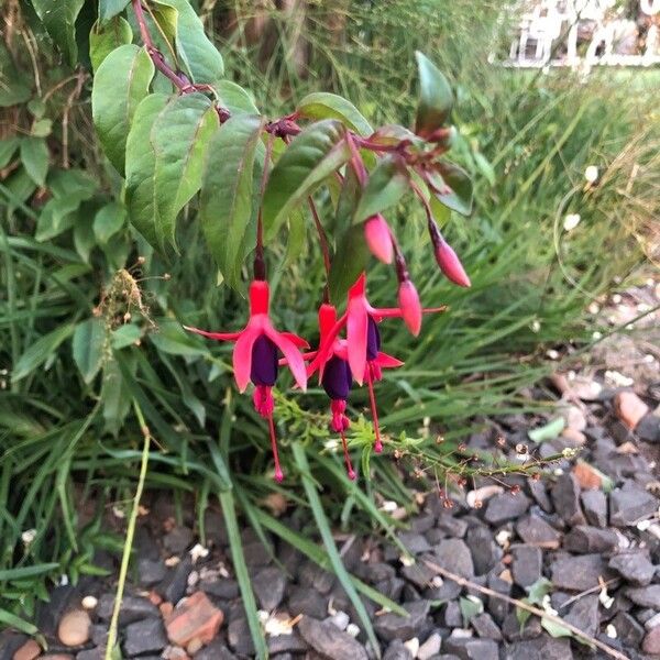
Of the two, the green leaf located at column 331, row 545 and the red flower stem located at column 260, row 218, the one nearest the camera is the red flower stem.
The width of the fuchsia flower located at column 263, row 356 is 3.9 cm.
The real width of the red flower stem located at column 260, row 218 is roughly 0.2 cm.
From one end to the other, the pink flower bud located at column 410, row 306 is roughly 1.6 cm.
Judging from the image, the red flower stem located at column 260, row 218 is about 4.6 cm long.
